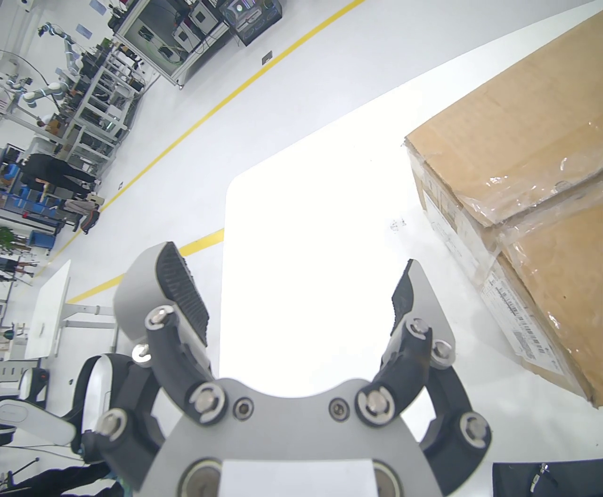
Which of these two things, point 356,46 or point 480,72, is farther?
point 356,46

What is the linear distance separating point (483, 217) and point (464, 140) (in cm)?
7.7

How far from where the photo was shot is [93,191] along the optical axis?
3.630 m

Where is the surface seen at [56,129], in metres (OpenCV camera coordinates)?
(-3.866, -1.978, 3.324)

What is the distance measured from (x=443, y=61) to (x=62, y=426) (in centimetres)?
295.0

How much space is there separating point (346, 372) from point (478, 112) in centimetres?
35.4

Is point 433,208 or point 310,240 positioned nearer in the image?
point 433,208

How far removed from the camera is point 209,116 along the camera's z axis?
6.904 ft

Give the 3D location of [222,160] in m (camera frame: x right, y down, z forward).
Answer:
(-0.567, -0.717, 1.775)

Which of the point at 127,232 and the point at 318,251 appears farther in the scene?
the point at 127,232

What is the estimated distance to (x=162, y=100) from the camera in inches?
117.92

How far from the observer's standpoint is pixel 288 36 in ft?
5.852

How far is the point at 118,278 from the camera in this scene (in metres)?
2.195

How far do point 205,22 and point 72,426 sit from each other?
3.652m

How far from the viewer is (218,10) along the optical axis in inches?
75.79

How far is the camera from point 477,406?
247 mm

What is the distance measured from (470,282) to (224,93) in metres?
2.525

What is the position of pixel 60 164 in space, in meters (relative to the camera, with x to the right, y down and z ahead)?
(-3.740, -1.378, 3.333)

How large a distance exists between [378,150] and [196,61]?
138.31 inches

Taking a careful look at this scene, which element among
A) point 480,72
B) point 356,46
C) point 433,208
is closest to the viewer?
point 433,208

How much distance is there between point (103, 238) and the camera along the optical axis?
273.1 centimetres

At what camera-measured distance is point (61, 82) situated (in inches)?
110.34

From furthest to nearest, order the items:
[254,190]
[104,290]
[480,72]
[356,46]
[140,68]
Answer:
[140,68]
[104,290]
[356,46]
[254,190]
[480,72]
